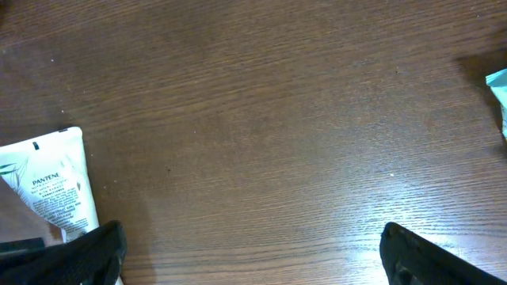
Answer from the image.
Prompt: is the tube at (43, 161) left of the jaws
Response: yep

Prompt: Question for the scene: gripper goes 0.1 metres ahead in its facing direction — is the tube at (43, 161) still beyond it?
Response: yep

